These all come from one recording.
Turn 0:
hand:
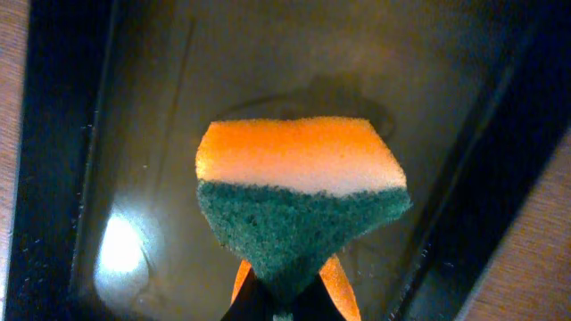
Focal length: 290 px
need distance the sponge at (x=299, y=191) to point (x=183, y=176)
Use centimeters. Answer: 10.6 centimeters
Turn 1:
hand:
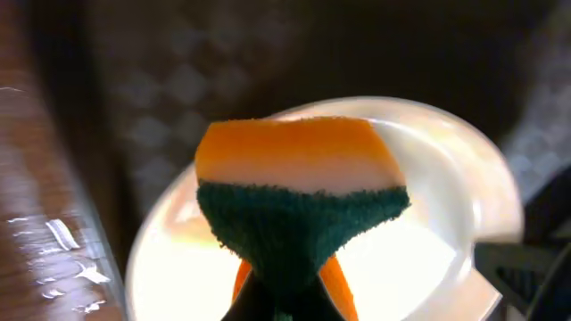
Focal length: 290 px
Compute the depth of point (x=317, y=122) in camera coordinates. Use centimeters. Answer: 7.5 centimeters
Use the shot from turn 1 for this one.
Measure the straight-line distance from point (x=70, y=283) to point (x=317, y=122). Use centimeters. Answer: 14.8 centimeters
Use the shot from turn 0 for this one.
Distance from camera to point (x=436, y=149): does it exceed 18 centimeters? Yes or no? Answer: no
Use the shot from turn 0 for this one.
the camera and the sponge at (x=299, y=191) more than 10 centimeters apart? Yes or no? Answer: no
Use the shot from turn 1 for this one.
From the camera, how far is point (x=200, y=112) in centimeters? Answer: 11.7 centimeters
